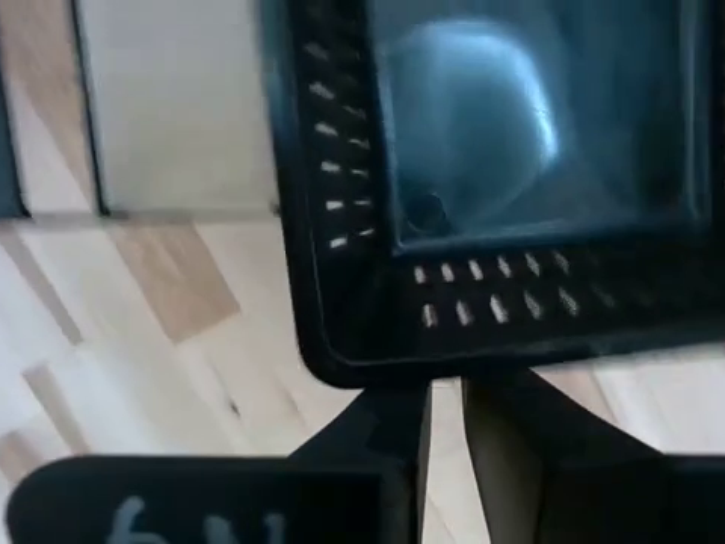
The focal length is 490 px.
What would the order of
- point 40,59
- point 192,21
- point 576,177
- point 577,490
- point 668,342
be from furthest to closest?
1. point 40,59
2. point 576,177
3. point 192,21
4. point 668,342
5. point 577,490

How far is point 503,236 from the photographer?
19.5 centimetres

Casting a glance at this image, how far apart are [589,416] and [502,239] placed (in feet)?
0.440

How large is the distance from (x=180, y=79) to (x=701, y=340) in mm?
138

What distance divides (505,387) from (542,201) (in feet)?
0.463

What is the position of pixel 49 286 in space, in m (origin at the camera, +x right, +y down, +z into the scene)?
(-0.185, 0.009, 0.299)

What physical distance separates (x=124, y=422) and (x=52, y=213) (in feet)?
0.432

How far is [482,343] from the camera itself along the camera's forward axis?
0.290 ft

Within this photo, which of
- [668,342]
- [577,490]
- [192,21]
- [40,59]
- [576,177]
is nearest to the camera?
[577,490]

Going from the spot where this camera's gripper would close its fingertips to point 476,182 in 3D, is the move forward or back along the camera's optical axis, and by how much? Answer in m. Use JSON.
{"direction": "forward", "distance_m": 0.093}

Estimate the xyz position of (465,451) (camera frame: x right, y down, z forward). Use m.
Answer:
(0.065, 0.112, 0.300)

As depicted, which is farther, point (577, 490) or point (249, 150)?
point (249, 150)

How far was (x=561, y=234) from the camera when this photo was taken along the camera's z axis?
0.635ft

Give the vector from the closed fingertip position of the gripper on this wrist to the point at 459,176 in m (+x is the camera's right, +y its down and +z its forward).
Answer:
(0.023, -0.059, 0.094)

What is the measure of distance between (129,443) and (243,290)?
0.121 m

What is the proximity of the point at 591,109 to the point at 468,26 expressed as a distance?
0.062 meters

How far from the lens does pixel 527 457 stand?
0.065 m

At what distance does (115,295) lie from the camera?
0.977 feet

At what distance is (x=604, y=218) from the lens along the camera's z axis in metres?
0.194

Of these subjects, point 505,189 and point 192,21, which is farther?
point 505,189

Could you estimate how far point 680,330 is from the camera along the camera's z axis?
0.086 meters

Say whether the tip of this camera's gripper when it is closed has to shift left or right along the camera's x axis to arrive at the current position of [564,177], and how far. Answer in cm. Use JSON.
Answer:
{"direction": "right", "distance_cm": 6.7}

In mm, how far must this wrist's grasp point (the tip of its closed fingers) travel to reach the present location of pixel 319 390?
204

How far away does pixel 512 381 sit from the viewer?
0.079 metres

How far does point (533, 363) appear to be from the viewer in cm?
8.5

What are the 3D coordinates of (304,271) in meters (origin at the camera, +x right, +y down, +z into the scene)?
(-0.010, 0.000, 0.084)

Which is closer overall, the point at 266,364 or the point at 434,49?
the point at 434,49
